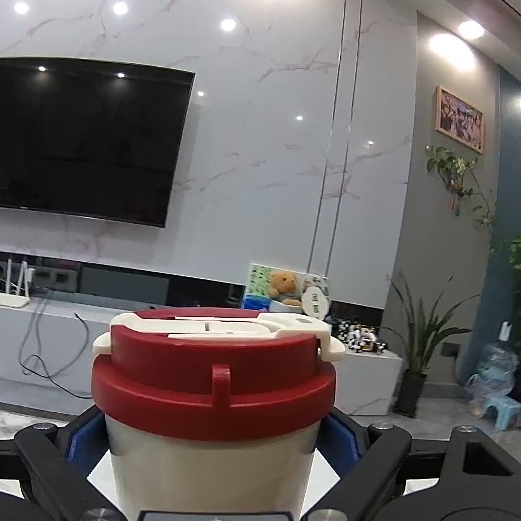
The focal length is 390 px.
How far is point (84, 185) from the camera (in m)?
1.41
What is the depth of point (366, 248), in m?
1.75
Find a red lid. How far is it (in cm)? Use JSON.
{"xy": [220, 389], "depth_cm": 9.2}
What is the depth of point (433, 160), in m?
1.74
